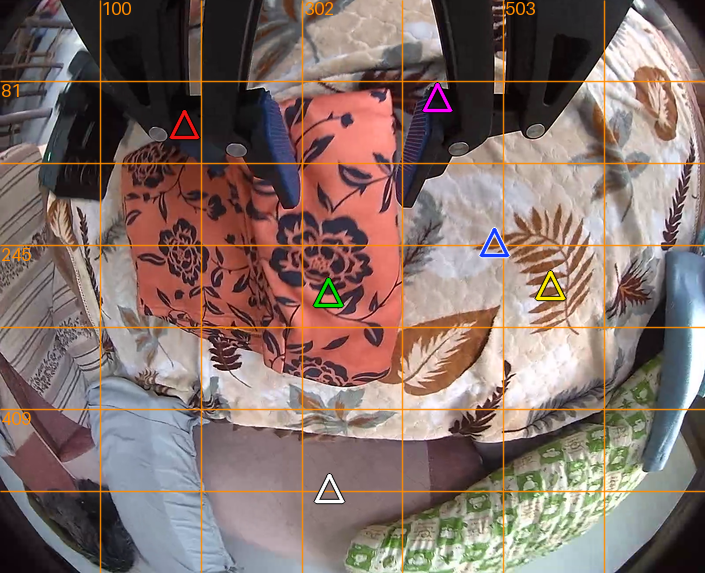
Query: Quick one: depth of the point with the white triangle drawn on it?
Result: approx. 0.364 m
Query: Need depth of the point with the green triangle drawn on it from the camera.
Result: approx. 0.250 m
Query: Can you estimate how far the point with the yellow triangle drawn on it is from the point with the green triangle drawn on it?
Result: approx. 0.288 m
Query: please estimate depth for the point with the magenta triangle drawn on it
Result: approx. 0.065 m
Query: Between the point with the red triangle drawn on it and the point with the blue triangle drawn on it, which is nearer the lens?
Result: the point with the red triangle drawn on it
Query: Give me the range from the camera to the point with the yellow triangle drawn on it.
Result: approx. 0.289 m
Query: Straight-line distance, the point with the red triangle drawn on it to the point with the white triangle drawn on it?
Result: approx. 0.520 m
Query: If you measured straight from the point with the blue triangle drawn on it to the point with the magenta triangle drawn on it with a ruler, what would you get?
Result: approx. 0.263 m
